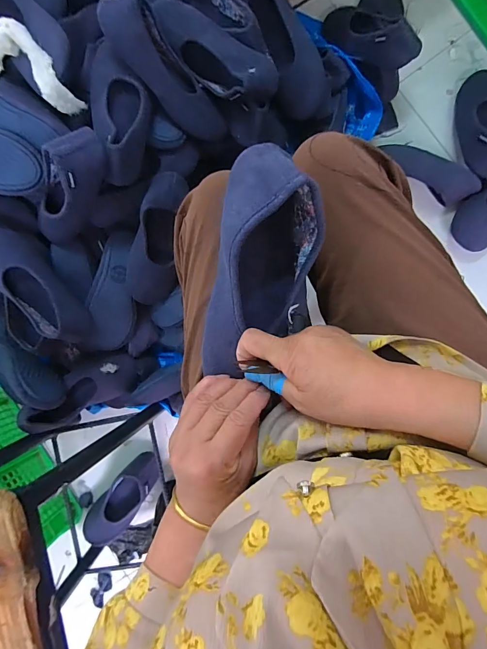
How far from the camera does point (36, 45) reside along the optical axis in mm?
520

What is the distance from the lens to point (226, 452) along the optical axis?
0.277m

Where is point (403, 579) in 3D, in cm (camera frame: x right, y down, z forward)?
(7.0, 11.2, 15.6)

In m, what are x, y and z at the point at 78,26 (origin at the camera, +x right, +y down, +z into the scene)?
(-0.298, -0.540, 0.616)

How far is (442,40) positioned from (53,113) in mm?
859

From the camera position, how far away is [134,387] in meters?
0.810

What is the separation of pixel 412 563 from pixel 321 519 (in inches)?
1.86

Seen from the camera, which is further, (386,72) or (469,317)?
(386,72)

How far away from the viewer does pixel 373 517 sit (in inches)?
7.05

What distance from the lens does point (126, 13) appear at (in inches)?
20.17

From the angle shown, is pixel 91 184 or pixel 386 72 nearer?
pixel 91 184

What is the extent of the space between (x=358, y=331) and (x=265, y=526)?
222 mm

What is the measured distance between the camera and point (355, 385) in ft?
0.838

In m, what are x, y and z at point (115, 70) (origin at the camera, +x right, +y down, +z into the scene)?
(-0.214, -0.427, 0.572)

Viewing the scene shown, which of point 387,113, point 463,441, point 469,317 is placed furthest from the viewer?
point 387,113

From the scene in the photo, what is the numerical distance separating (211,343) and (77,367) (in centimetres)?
55.2

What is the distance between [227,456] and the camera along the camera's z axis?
0.276 meters

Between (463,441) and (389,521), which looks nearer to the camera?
(389,521)

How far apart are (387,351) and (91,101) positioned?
634mm

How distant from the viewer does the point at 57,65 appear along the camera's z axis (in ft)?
1.747

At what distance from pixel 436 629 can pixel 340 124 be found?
829 mm

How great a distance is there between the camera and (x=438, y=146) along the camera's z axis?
2.507 ft

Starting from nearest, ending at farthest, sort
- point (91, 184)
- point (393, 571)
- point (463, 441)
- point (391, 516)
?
point (393, 571)
point (391, 516)
point (463, 441)
point (91, 184)
